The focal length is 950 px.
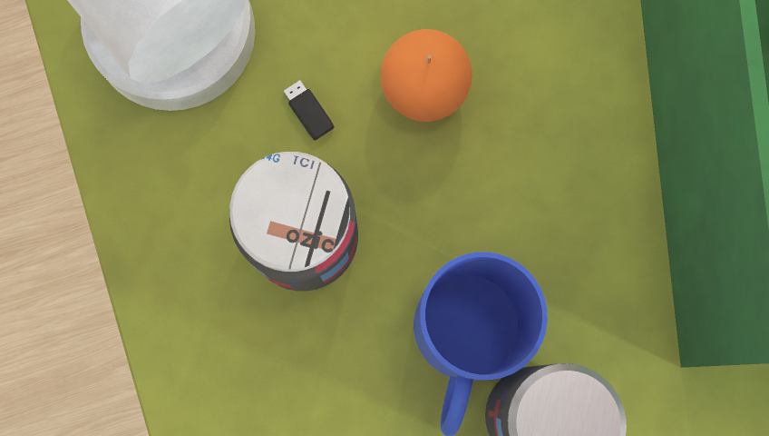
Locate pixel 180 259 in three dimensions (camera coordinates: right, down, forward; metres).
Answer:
(-0.142, 0.029, 0.662)

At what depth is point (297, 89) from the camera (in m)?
0.68

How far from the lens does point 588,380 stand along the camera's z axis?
52.9 centimetres

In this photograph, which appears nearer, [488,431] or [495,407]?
[495,407]

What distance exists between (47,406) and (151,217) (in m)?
0.71

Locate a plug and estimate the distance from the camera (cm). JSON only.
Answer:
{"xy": [308, 110], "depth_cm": 67.3}

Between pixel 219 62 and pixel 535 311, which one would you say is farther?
pixel 219 62

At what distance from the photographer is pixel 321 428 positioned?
2.109ft

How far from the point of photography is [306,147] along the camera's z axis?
26.60 inches

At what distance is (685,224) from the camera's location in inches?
24.65

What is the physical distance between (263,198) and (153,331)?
0.516ft

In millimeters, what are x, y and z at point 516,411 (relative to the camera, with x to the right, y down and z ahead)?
(73, 107, 526)

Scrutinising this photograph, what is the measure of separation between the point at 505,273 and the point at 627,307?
0.11 meters

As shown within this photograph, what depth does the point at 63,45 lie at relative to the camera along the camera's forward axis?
68.7 centimetres

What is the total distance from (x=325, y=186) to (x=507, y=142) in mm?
174

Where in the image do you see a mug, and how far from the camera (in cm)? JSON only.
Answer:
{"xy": [478, 325], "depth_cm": 65.1}

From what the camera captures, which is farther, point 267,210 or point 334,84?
point 334,84

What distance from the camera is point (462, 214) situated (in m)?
0.67

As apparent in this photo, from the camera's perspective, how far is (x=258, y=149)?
67.5 cm
